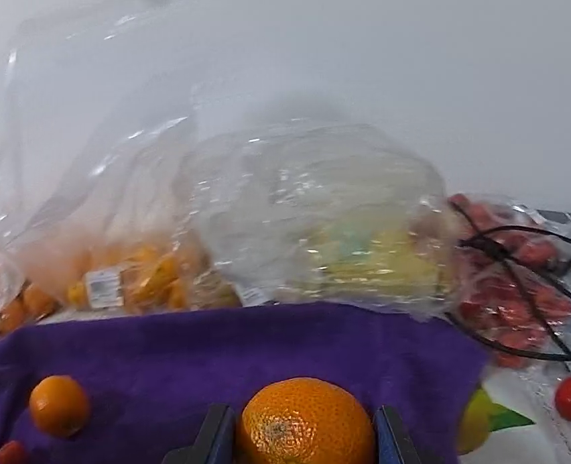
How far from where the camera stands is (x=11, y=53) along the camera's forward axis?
0.243 meters

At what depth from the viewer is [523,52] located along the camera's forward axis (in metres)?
0.331

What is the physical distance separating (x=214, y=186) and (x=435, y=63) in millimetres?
242

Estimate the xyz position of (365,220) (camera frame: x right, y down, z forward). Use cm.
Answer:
(4.8, -0.7, 24.6)

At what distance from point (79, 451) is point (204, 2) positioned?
0.392m

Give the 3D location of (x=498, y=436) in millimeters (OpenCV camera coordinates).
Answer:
(119, 108, 186)

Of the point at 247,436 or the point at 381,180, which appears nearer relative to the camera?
the point at 247,436

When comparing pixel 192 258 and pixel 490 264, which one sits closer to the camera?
pixel 490 264

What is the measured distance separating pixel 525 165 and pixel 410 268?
239mm

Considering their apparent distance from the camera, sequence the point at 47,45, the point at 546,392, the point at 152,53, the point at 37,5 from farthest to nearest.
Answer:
the point at 37,5 > the point at 152,53 > the point at 47,45 > the point at 546,392

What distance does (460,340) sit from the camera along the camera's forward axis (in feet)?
0.773

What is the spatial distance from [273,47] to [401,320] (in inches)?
10.81

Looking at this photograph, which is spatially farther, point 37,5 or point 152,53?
point 37,5

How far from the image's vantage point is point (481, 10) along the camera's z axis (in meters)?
0.321

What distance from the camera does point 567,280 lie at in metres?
0.262

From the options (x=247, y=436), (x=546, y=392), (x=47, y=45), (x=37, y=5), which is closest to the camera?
(x=247, y=436)

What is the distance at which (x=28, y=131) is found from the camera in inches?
11.30

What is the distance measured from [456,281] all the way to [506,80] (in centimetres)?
24.2

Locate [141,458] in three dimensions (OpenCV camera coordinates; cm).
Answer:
(-9.0, 13.3, 21.2)

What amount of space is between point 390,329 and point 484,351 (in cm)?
6.3

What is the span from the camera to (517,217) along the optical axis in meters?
0.331

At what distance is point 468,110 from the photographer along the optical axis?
1.207ft

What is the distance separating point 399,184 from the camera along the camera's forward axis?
8.60 inches
